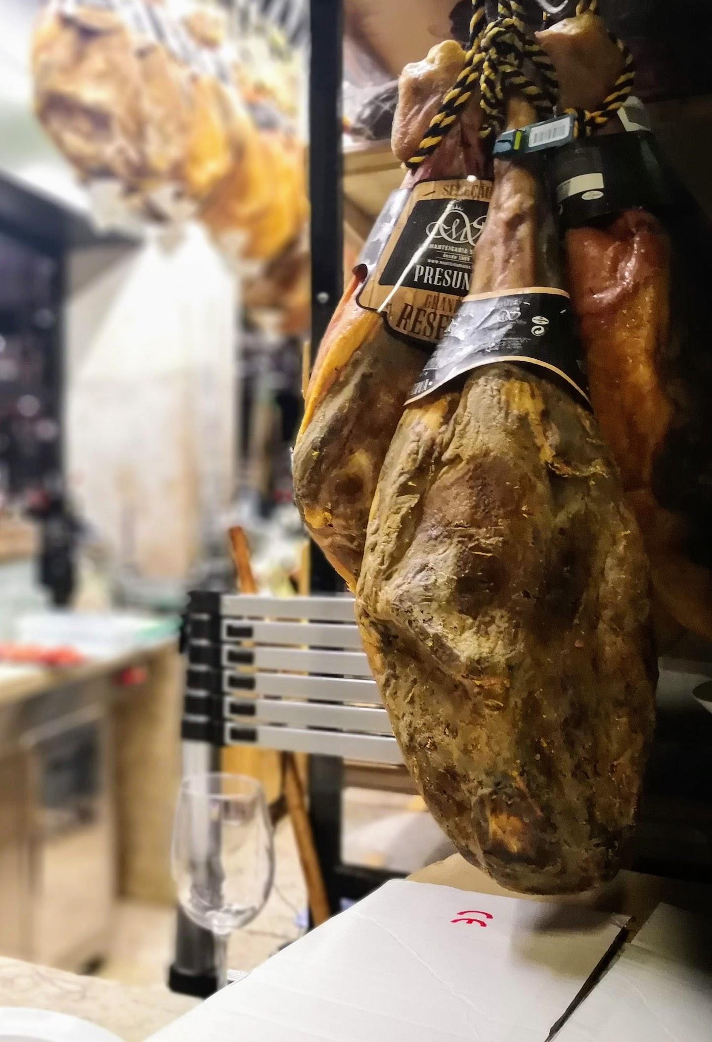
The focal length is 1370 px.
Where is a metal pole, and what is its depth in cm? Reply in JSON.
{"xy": [188, 934], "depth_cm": 212.7}
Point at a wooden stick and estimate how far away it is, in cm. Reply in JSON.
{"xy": [289, 766], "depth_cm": 212.1}
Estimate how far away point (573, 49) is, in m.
1.63
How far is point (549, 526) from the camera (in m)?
1.49
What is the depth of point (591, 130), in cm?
162.2
